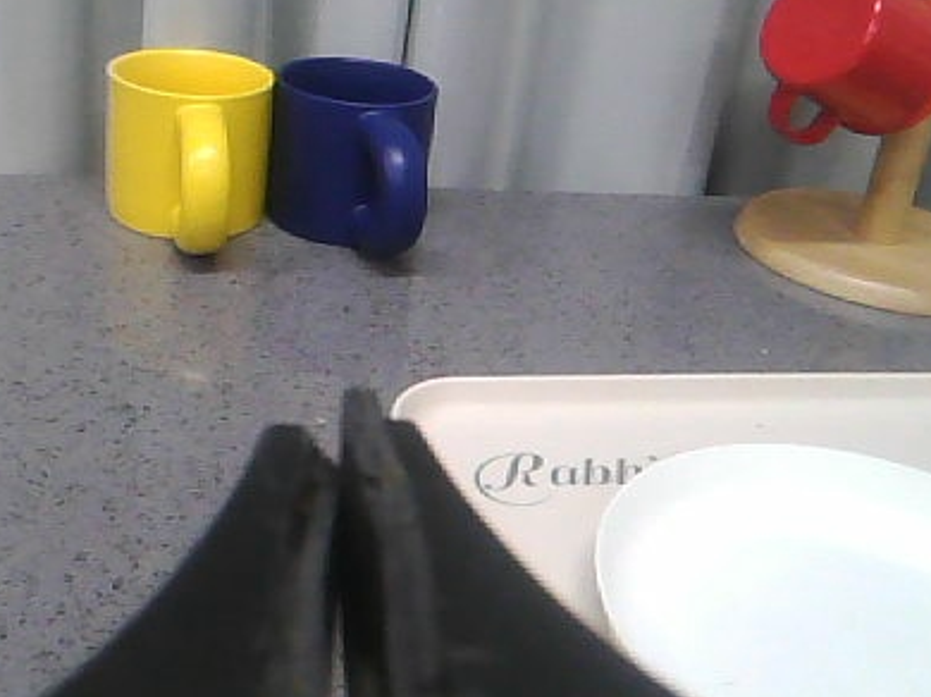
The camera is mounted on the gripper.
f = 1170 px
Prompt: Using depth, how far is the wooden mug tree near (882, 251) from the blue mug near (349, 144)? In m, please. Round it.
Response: 0.31m.

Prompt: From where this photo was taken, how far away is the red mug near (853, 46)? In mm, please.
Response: 558mm.

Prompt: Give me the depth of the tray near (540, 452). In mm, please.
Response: 457mm.

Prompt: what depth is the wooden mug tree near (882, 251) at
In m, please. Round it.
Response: 0.66m.

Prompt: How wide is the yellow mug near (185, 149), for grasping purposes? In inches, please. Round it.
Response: 3in.

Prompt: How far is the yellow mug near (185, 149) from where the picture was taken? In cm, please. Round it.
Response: 57cm.

